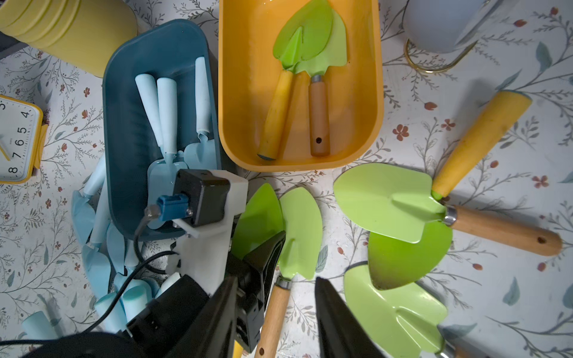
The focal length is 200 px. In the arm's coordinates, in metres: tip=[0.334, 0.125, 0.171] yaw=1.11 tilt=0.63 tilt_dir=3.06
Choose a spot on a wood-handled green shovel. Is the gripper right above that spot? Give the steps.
Wood-handled green shovel: pixel (302, 228)
Spot straight below the gripper: (313, 236)
Error right in the picture ~ -0.014 m
Error up in the picture ~ 0.009 m
Picture right, in the arm's axes = (cos(yaw), sin(yaw)) = (cos(1.11), sin(1.11)) = (0.445, 0.896)
Picture up, in the arm's axes = (-sin(yaw), cos(yaw)) = (-0.896, 0.445)
Move = error right * picture right + error up * picture up = -0.014 * (0.445, 0.896) + 0.009 * (-0.896, 0.445) = (-0.014, -0.009) m
Target = tip + move = (0.334, 0.125) + (-0.014, -0.009) = (0.320, 0.116) m
Distance to move = sqrt((-0.014)**2 + (-0.009)**2) = 0.017 m
Lined up (within 0.02 m)? 0.017 < 0.02, so yes
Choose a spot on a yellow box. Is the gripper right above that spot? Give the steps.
Yellow box: pixel (377, 117)
Spot straight below the gripper: (313, 236)
Error right in the picture ~ 0.063 m
Error up in the picture ~ 0.108 m
Picture right, in the arm's axes = (cos(yaw), sin(yaw)) = (cos(1.11), sin(1.11)) = (0.445, 0.896)
Picture up, in the arm's axes = (-sin(yaw), cos(yaw)) = (-0.896, 0.445)
Move = error right * picture right + error up * picture up = 0.063 * (0.445, 0.896) + 0.108 * (-0.896, 0.445) = (-0.069, 0.105) m
Target = tip + move = (0.334, 0.125) + (-0.069, 0.105) = (0.265, 0.230) m
Distance to move = sqrt((-0.069)**2 + 0.105**2) = 0.126 m
Lined up (within 0.02 m)? 0.126 >= 0.02, so no
